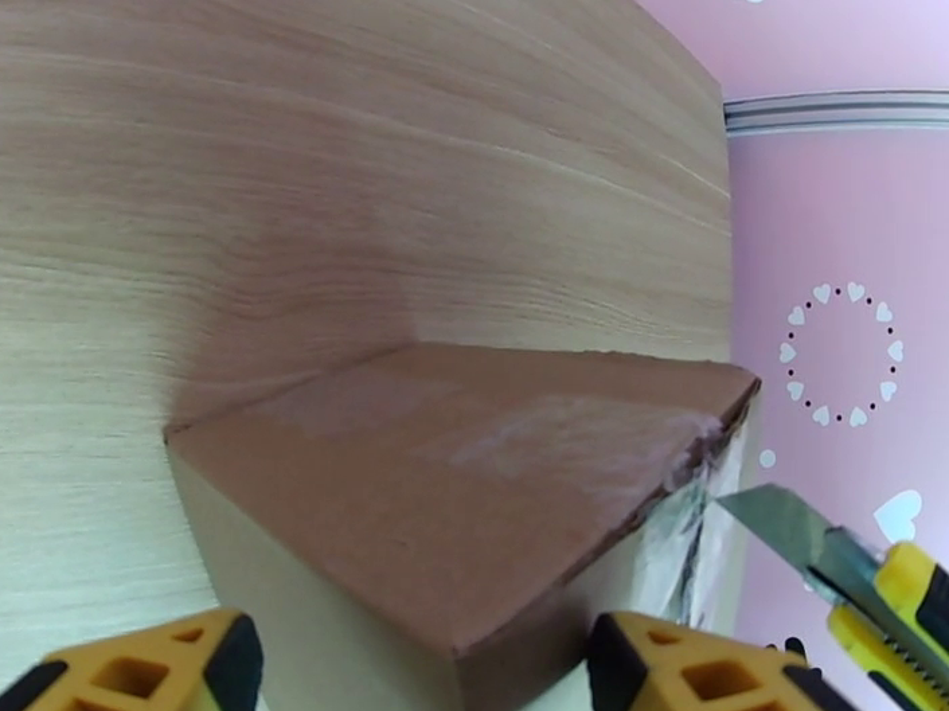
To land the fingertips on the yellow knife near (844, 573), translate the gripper eight centimetres to the right, one centimetre up and one centimetre back.
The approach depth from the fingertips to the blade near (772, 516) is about one centimetre.
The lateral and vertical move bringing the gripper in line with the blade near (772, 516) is seven centimetres to the right and one centimetre up.
